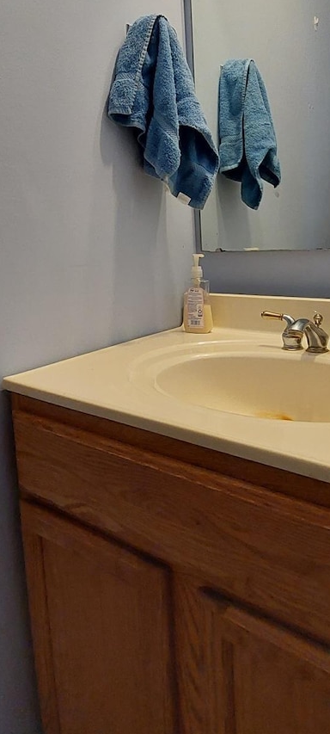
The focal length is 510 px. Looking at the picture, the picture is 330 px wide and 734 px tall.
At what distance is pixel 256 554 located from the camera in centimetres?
61

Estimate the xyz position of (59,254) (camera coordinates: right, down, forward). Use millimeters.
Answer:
(-198, -215, 947)

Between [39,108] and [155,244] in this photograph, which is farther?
[155,244]

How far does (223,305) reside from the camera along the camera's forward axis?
122cm

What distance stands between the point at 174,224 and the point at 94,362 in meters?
0.44

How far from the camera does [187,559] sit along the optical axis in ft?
2.25

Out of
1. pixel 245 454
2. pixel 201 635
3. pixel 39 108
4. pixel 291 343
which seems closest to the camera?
pixel 245 454

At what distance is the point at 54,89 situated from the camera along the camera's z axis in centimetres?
87

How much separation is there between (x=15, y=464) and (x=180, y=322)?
1.77 ft

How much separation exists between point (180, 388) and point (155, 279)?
1.04 feet

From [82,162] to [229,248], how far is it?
45 centimetres

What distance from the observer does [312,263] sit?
44.1 inches

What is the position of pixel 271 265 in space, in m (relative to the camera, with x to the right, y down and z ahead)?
(0.25, -0.24, 1.18)

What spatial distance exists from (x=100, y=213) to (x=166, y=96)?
0.27 metres

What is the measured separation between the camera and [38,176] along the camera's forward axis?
2.88 ft

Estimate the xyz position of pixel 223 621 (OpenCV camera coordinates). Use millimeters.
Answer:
(70, 299, 670)

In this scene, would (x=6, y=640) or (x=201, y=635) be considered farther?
(x=6, y=640)

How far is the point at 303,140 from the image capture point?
109 cm

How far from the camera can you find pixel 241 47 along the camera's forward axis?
1109 millimetres

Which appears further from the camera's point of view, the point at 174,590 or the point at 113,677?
the point at 113,677

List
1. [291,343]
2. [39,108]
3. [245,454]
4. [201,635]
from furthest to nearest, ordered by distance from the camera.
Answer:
[291,343] → [39,108] → [201,635] → [245,454]

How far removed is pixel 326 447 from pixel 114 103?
76 cm

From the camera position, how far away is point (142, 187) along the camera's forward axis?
109 cm
